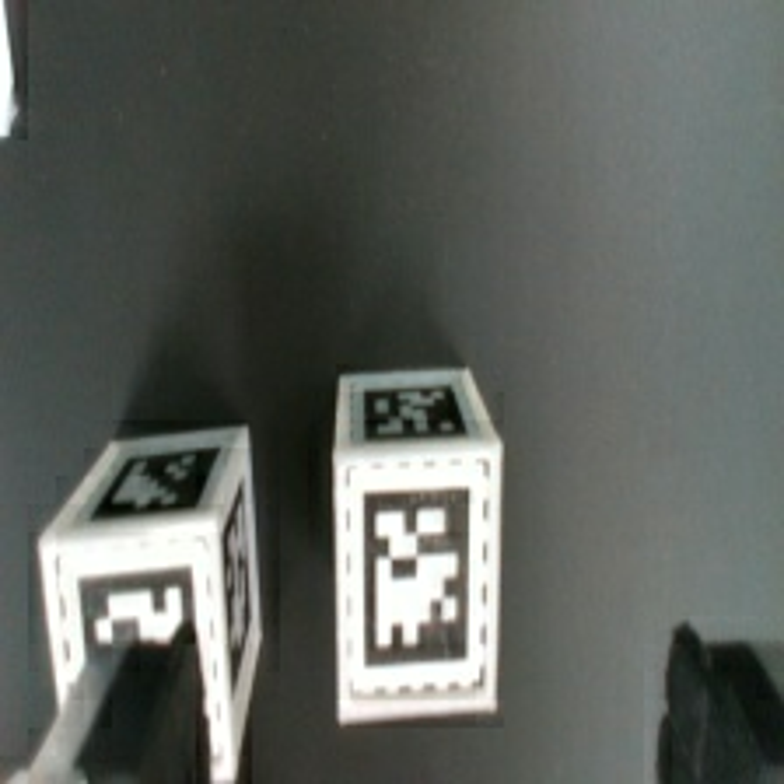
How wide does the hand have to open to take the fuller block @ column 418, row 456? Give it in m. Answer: 0.029 meters
